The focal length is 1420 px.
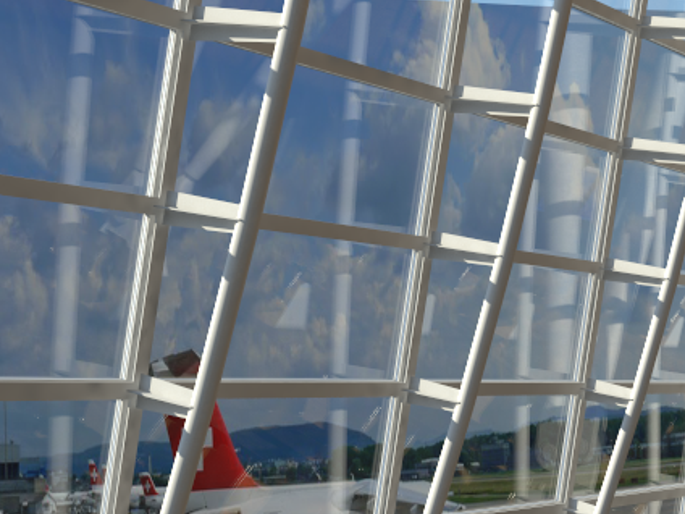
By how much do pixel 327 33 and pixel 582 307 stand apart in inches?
170

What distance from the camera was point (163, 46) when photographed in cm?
867

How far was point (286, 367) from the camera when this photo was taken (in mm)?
9862

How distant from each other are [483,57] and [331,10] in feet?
6.00

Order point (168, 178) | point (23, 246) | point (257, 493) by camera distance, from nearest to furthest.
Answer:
point (23, 246) < point (168, 178) < point (257, 493)

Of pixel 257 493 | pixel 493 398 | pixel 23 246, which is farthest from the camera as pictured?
pixel 493 398

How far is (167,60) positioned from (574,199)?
16.1ft

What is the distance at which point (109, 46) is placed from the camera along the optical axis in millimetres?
8358

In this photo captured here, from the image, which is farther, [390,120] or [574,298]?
[574,298]

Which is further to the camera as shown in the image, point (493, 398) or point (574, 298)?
point (574, 298)

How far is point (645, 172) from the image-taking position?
13395mm

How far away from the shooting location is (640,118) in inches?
519

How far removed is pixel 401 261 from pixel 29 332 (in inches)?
131

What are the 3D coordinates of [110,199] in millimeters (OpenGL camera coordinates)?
(-1321, 328, -8407)

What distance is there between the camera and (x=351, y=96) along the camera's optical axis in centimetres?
1001

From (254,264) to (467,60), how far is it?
8.73ft

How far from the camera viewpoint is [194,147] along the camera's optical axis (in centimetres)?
896

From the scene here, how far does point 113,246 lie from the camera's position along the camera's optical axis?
28.1 feet

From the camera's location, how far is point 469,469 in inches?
462

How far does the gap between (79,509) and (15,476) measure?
0.55 meters

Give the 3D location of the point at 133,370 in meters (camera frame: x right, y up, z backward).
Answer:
(-1.25, -0.69, -8.79)

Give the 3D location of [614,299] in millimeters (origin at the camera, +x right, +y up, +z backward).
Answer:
(2567, -404, -13256)

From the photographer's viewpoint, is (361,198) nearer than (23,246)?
No
